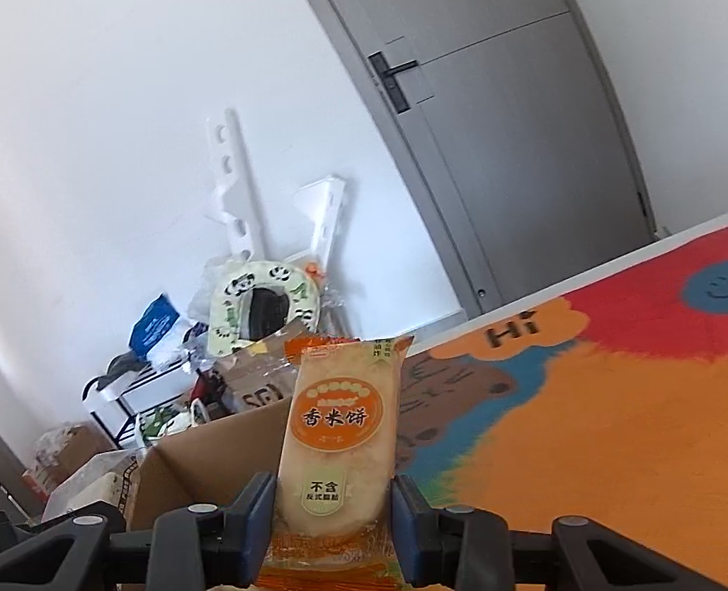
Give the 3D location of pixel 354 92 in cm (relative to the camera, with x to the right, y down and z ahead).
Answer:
(-2.6, -72.0, 177.6)

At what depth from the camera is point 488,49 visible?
5.571ft

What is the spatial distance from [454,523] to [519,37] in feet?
6.335

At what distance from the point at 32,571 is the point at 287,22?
192.7cm

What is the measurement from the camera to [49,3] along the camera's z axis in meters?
1.629

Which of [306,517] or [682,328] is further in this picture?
[682,328]

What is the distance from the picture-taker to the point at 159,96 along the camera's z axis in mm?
1784

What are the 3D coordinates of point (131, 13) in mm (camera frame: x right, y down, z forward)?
(-847, -1103, 1665)

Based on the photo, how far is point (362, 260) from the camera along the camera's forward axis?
1.994m

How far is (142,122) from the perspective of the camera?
71.71 inches

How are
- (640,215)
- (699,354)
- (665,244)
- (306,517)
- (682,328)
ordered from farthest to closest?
(640,215) → (665,244) → (682,328) → (699,354) → (306,517)

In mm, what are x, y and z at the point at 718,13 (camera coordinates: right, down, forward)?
(789, -655, 854)

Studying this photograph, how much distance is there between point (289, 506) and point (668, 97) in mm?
1643

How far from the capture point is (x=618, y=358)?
39.3 centimetres

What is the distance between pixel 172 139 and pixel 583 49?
1.549 m

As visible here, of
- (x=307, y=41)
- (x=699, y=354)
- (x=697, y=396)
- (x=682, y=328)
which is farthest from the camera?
(x=307, y=41)

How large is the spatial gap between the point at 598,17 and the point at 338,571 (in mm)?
1898

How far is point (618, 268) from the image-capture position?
1.695 ft

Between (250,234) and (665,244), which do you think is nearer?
(665,244)

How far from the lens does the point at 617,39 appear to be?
1.452 metres

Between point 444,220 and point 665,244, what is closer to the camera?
point 665,244

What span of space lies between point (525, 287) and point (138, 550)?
2048 millimetres

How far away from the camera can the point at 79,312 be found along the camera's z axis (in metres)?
2.122
